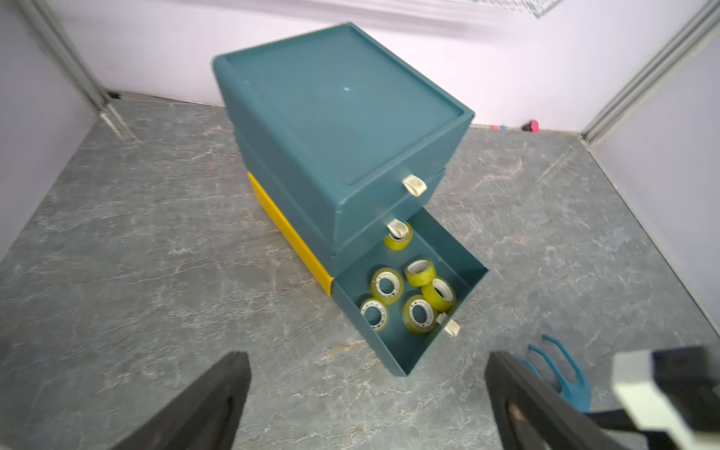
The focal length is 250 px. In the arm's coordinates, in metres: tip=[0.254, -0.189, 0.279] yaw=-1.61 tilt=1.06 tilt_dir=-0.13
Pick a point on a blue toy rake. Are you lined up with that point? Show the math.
Blue toy rake: at (561, 374)
Spot straight below the gripper: (328, 388)
Offset right in the image ≈ 0.311 m
Offset up in the image ≈ 0.016 m
Image right, in the arm's axes = (cos(yaw), sin(yaw)) = (cos(-1.61), sin(-1.61)) = (-0.039, -0.999)
Image up, in the arm's axes = (-sin(yaw), cos(yaw)) = (0.999, -0.039)
Move = offset right × image right + offset up × image up = 0.311 × (-0.039, -0.999) + 0.016 × (0.999, -0.039) = (0.004, -0.311) m
New position = tip + move = (0.254, -0.189) + (0.004, -0.311) = (0.258, -0.500) m
Length of the move = √(0.004² + (-0.311)²) = 0.311 m
Lined up (within 0.02 m)? 0.311 ≥ 0.02, so no
